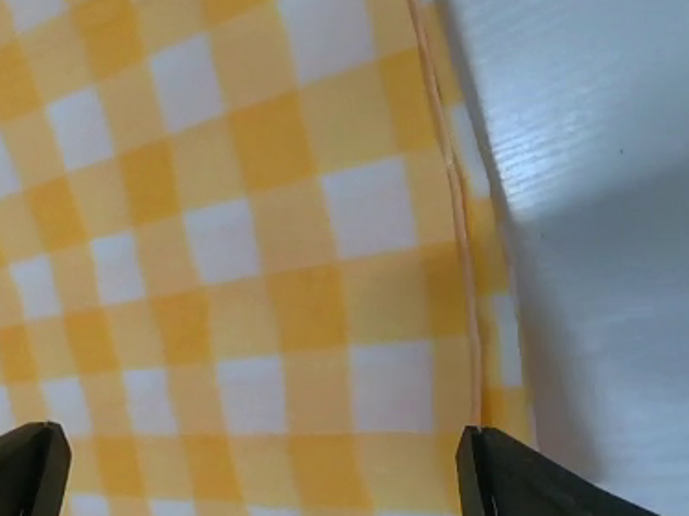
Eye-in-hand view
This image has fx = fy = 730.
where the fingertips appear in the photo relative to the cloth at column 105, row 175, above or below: below
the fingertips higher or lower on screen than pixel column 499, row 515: higher
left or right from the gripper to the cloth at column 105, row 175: left
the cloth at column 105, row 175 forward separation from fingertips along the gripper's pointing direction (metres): 0.130
